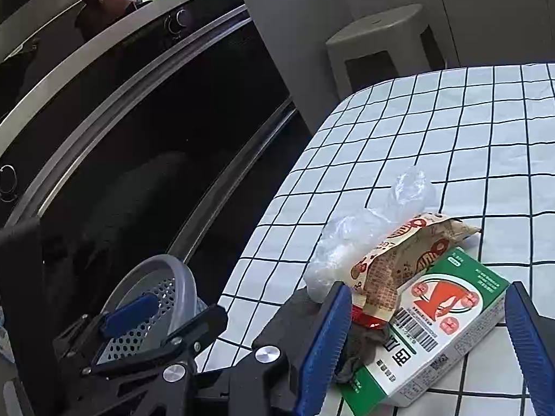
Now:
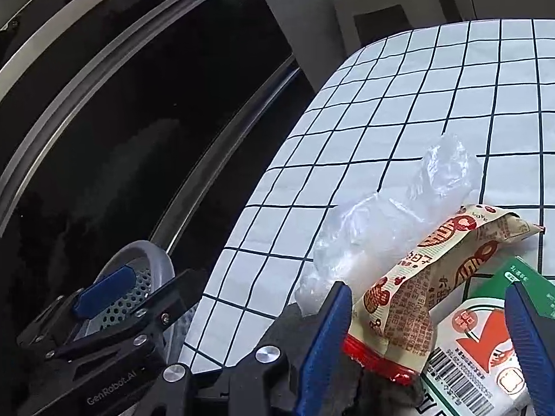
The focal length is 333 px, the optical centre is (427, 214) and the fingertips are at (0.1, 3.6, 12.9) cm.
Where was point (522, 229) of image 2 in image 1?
[463, 230]
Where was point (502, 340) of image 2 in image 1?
[445, 300]
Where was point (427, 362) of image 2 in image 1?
[393, 316]
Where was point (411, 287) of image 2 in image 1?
[382, 263]
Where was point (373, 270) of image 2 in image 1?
[358, 256]
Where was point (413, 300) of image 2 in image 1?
[383, 272]
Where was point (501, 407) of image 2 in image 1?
[442, 343]
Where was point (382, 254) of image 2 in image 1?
[364, 245]
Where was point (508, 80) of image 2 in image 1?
[469, 121]
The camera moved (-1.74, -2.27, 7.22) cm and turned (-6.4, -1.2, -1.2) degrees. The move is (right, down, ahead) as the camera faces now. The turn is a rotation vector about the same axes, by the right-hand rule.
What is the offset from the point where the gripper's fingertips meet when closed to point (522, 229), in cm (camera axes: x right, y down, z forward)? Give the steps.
Same point in image 1: (463, 230)
Lens distortion: small
Without the rotation = (463, 230) rotated by (6.4, 1.2, 1.2) degrees = (470, 194)
Parallax in x = 470 − 522 = -52 px
Pixels from centre = 470 − 427 = 43 px
Depth = (focal length × move right − pixels from centre × move ahead) ÷ parallax = (333 × (-1.74) − 43 × 7.22) ÷ (-52) = (-579.42 − 310.46) ÷ (-52) = -889.88 ÷ (-52) = 17.1 cm
Right of the camera = (x − centre x) × depth ÷ focal length = (522 − 427) × 17.1 ÷ 333 = 4.9 cm
Down from the camera = (y − centre y) × depth ÷ focal length = (229 − 214) × 17.1 ÷ 333 = 0.8 cm
Offset = (right, down, depth) − fingertips = (4.9, 0.8, 17.1) − (0.1, 3.6, 12.9) = (4.8, -2.8, 4.2) cm
If I closed now, would that point be between the fingertips? no
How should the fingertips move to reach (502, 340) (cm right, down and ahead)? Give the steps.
Same point in image 1: (445, 300)
Lens distortion: too large to triangulate
Depth by eye ≈ 12.8 cm
Right of the camera ≈ 3.1 cm
Down from the camera ≈ 5.2 cm
Offset = (right, down, depth) − fingertips = (3.1, 5.2, 12.8) − (0.1, 3.6, 12.9) = (3.0, 1.6, -0.1) cm
If I closed now, would that point be between the fingertips? maybe
